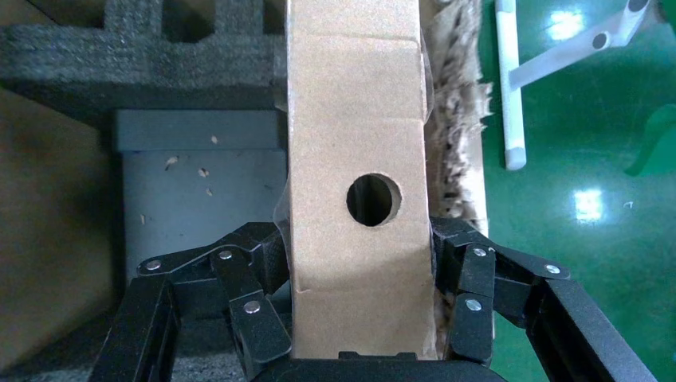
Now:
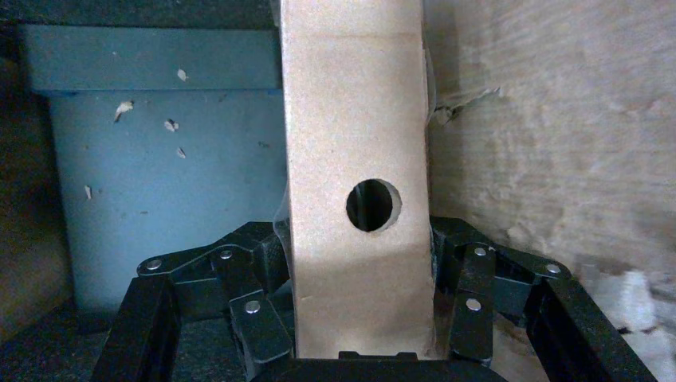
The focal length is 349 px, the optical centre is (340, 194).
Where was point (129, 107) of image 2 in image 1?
[175, 160]
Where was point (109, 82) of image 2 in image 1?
[166, 144]
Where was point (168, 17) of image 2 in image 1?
[208, 104]
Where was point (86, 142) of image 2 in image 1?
[144, 184]
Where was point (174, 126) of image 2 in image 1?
[206, 173]
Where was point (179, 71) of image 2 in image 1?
[213, 137]
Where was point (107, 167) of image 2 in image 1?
[157, 202]
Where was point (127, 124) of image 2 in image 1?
[173, 172]
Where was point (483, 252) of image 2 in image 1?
on the gripper
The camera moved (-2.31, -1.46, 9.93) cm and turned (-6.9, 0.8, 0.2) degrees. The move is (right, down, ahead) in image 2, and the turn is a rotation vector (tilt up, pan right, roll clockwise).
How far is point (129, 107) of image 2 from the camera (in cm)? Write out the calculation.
Same point in image 1: (175, 160)
Lens distortion: small
Corrected for the turn = (175, 160) rotated by (6.9, -0.8, -0.2) degrees = (166, 117)
Shift in x = 166 - 129 = 37 px
Pixels from centre = 166 - 340 = -174 px
Depth = (focal length · move right - pixels from centre · move ahead) / shift = (349 · (-2.31) - (-174) · 9.93) / 37 = (-806.19 - (-1727.82)) / 37 = 921.63 / 37 = 24.9 cm
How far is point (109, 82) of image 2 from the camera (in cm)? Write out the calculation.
Same point in image 1: (166, 144)
Lens distortion: small
Corrected for the turn = (166, 144) rotated by (6.9, -0.8, -0.2) degrees = (155, 100)
Shift in x = 155 - 109 = 46 px
Pixels from centre = 155 - 340 = -185 px
Depth = (focal length · move right - pixels from centre · move ahead) / shift = (349 · (-2.31) - (-185) · 9.93) / 46 = (-806.19 - (-1837.05)) / 46 = 1030.86 / 46 = 22.4 cm
